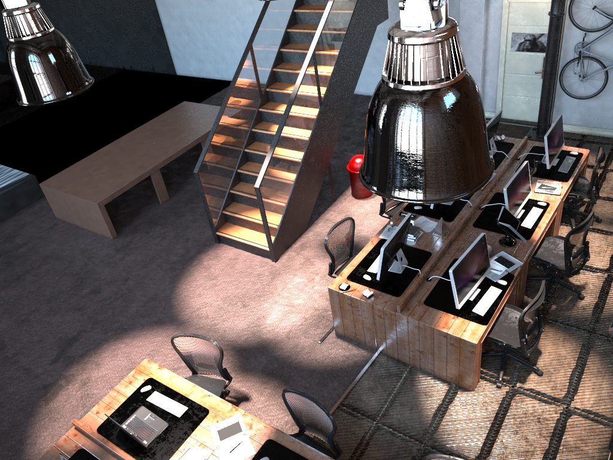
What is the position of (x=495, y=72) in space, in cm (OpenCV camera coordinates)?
(351, -293, 986)

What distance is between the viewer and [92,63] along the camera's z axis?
1326 cm

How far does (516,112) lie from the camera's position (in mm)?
10064

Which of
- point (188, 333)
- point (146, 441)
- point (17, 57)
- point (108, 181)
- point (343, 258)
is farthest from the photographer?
point (108, 181)

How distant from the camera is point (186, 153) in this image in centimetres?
1111

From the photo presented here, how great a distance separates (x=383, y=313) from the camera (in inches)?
223

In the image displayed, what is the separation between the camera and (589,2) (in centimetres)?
827

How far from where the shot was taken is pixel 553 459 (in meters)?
4.80

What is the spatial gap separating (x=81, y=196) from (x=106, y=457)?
512 cm

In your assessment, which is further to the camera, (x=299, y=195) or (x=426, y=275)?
(x=299, y=195)

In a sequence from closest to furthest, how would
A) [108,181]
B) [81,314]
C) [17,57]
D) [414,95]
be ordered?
[414,95], [17,57], [81,314], [108,181]

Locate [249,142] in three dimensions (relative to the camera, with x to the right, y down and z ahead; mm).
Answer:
(-901, -1372, 8363)

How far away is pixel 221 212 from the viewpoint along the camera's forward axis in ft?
26.9

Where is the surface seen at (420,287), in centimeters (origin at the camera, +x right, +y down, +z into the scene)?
(124, 63, 579)

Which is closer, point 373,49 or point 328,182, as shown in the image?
point 328,182

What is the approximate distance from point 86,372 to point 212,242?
2.68 m

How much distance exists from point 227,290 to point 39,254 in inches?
144

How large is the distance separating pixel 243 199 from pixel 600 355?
5.16m

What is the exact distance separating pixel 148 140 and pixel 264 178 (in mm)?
4022

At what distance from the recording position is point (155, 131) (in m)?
10.4

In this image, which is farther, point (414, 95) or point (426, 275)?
point (426, 275)

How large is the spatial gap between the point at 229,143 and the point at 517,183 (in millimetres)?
4115

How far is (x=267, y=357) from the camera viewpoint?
627 centimetres
